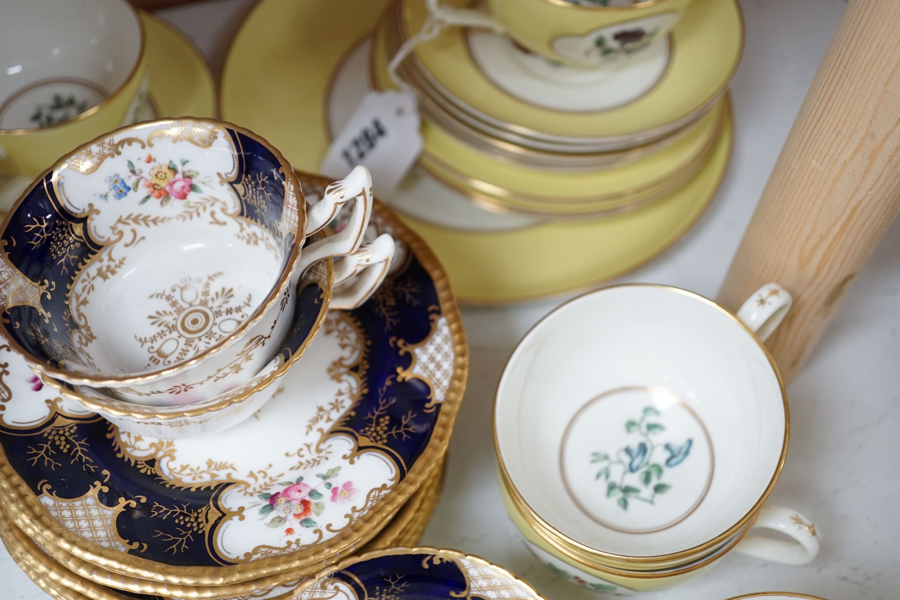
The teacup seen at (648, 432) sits 41.5 centimeters from the camera.
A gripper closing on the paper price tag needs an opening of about 2.8 centimeters.
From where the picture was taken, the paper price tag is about 44.7 centimeters away.
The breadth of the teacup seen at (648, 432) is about 9.2 centimeters.
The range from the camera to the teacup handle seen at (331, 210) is 34.9 centimeters.
